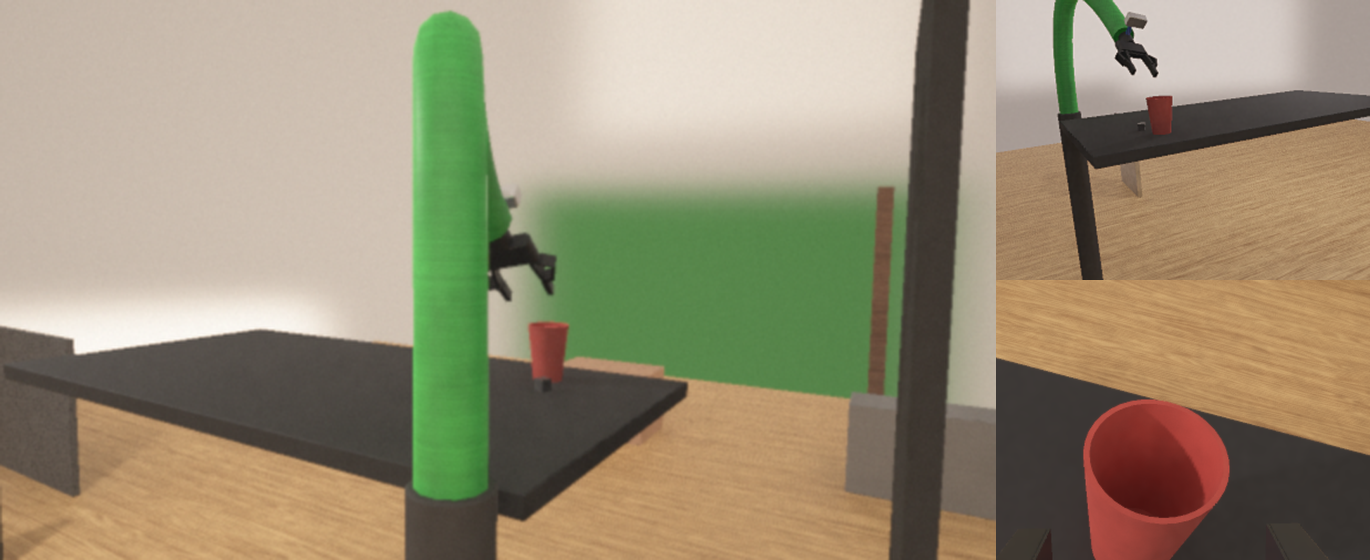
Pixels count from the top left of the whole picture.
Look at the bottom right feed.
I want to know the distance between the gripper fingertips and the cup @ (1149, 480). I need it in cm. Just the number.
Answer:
16.6
